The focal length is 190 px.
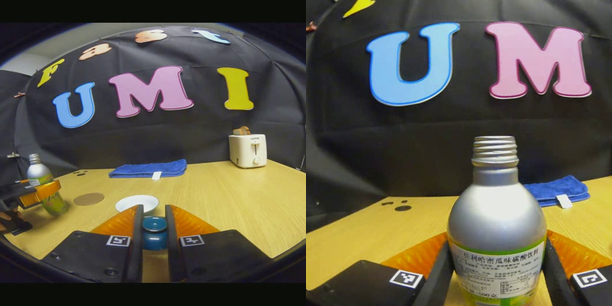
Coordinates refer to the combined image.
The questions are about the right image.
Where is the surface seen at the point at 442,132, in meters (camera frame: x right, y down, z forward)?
(-0.050, -0.066, 0.544)

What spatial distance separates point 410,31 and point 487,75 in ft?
1.09

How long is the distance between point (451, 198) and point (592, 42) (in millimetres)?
796

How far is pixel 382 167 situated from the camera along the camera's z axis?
58.8 cm

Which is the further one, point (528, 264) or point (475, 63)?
point (475, 63)

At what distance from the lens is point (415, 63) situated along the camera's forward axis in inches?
20.04

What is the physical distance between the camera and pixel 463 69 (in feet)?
1.64

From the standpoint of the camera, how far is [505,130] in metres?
0.53

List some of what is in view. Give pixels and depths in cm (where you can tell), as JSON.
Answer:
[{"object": "wooden table", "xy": [360, 228], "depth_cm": 38.8}, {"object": "water bottle", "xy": [496, 237]}, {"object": "blue towel", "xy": [556, 190], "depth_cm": 46.7}]

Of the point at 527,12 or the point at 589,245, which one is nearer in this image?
the point at 589,245

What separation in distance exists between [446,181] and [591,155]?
49.1 centimetres

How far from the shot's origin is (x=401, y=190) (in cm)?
60.2

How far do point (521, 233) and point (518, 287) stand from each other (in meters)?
0.05

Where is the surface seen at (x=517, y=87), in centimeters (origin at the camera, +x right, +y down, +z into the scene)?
(16.1, -21.4, 48.7)

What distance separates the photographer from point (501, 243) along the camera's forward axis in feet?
0.24

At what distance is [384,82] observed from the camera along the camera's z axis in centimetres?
52.9

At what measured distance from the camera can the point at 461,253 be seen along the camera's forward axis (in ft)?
0.28

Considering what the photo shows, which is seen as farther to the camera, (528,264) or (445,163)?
(445,163)
